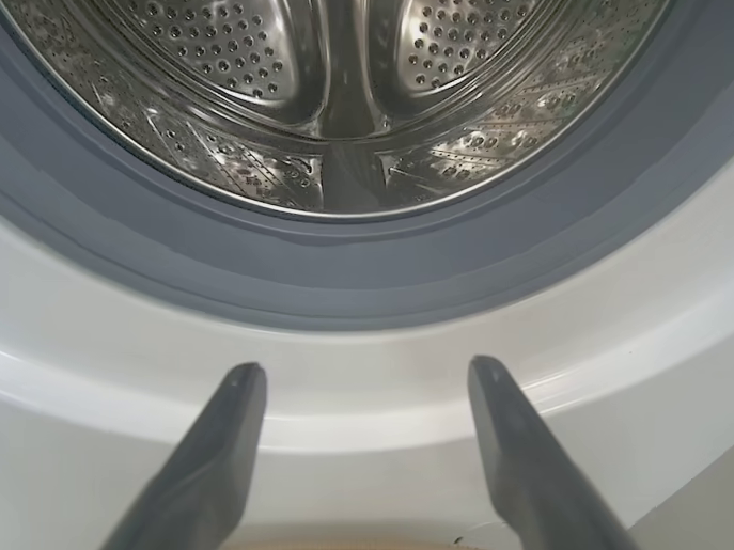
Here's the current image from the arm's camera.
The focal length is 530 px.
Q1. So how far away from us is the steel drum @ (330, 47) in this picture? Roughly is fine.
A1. 46 centimetres

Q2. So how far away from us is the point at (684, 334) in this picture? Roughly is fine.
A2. 25 centimetres

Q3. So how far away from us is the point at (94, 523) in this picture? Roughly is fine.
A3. 33 centimetres

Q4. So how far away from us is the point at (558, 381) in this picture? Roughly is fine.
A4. 28 centimetres

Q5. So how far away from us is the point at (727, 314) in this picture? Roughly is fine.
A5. 24 centimetres

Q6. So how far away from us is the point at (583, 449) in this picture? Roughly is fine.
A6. 32 centimetres

